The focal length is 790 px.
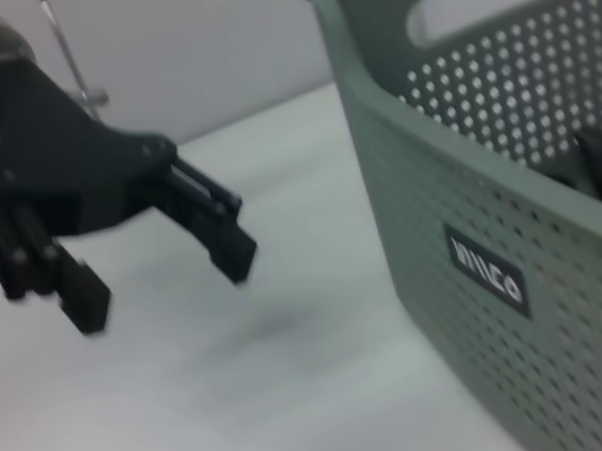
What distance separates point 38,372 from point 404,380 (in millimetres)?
249

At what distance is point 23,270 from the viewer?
1.061 feet

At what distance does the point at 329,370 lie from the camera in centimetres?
44.4

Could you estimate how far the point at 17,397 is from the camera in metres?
0.506

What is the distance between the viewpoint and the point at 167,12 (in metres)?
0.741

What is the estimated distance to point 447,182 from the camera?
31.1 cm

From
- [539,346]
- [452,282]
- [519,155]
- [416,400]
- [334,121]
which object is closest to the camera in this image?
[539,346]

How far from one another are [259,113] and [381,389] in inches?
17.73

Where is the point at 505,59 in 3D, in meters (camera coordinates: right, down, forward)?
(0.122, -0.099, 0.482)

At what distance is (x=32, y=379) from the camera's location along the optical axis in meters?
0.519

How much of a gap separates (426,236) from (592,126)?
20.2cm

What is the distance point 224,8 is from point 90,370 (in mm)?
393

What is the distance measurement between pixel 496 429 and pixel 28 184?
0.239 metres

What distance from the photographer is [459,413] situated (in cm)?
39.1

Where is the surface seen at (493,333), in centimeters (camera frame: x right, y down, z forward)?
(8.0, 4.5, 33.0)

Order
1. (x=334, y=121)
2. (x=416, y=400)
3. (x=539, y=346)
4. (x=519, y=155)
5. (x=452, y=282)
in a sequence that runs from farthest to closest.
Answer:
(x=334, y=121), (x=519, y=155), (x=416, y=400), (x=452, y=282), (x=539, y=346)

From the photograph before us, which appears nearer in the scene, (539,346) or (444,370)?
(539,346)

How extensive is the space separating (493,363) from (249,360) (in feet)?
0.568

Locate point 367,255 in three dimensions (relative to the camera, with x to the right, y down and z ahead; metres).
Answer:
(0.045, 0.020, 0.533)

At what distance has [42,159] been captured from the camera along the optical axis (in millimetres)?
347

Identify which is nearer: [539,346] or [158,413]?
[539,346]

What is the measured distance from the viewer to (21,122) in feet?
1.175
